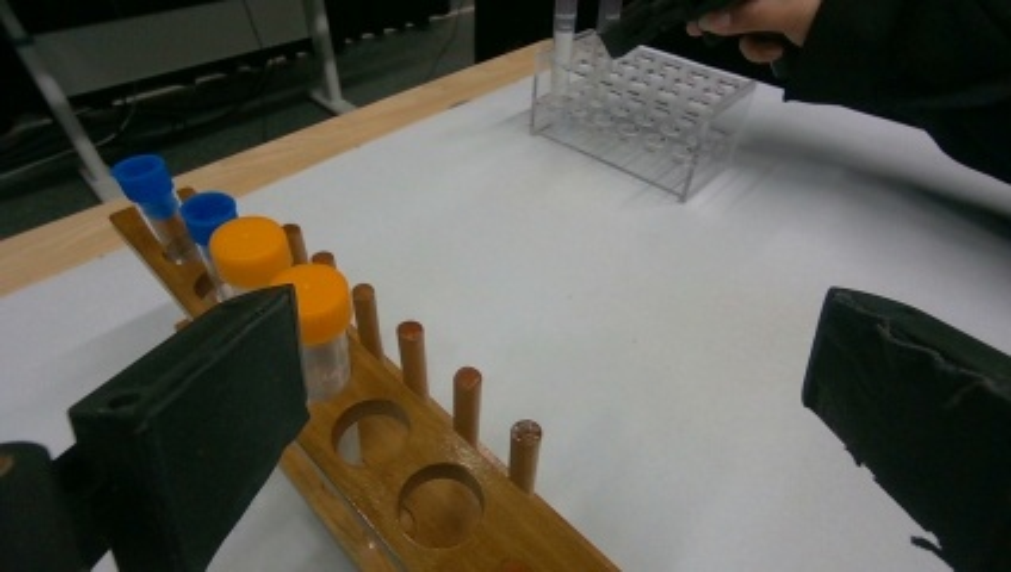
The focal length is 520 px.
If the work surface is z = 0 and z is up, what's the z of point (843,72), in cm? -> Its height is 8.6 cm.
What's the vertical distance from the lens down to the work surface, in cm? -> It's 22.2 cm up.
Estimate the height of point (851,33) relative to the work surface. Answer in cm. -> Its height is 11.2 cm.
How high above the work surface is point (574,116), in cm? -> It's 2.9 cm up.
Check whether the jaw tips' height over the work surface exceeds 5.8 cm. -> yep
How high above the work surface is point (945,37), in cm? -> It's 11.9 cm up.
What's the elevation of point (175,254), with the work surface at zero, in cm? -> Its height is 8.7 cm.
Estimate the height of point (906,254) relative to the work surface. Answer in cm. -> It's 0.0 cm up.
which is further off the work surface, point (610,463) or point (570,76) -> It's point (570,76).
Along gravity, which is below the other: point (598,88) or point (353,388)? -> It's point (598,88).
